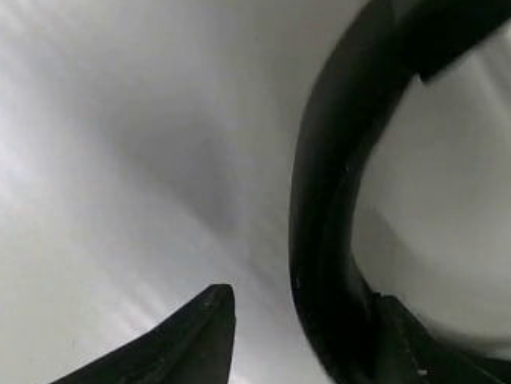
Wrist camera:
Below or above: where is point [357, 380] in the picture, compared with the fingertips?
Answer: Below.
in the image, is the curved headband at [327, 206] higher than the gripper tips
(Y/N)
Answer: Y.
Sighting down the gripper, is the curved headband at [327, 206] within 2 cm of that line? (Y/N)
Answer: N.
